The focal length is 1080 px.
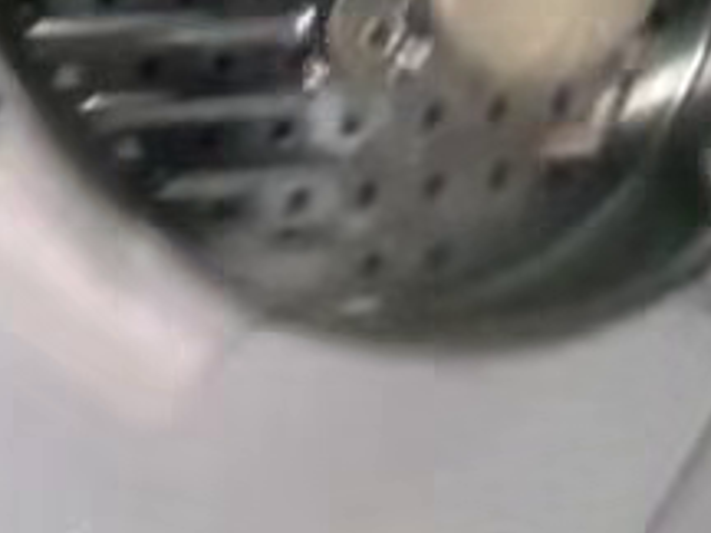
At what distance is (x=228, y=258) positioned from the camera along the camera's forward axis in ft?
1.06

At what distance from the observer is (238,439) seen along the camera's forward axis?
48.8cm

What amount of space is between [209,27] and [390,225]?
0.280 feet

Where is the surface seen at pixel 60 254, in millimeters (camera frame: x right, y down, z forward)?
(-91, -4, 324)

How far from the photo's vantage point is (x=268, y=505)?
49.4cm

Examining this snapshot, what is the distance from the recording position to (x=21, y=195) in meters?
0.31

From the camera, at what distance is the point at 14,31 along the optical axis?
308 millimetres

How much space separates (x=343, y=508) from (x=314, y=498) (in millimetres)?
16

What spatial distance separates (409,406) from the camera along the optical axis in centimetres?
51.8

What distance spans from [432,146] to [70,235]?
121 mm

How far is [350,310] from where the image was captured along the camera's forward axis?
0.30 meters

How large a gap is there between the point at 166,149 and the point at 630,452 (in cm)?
33.1

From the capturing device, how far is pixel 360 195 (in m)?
0.35

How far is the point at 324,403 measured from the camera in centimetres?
50.3

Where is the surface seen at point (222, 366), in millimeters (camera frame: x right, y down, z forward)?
(-61, 46, 483)

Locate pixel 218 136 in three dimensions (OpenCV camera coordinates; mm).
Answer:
(-44, -40, 337)

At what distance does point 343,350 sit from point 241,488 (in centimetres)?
8.0

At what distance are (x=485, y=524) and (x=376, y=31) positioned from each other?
0.28m
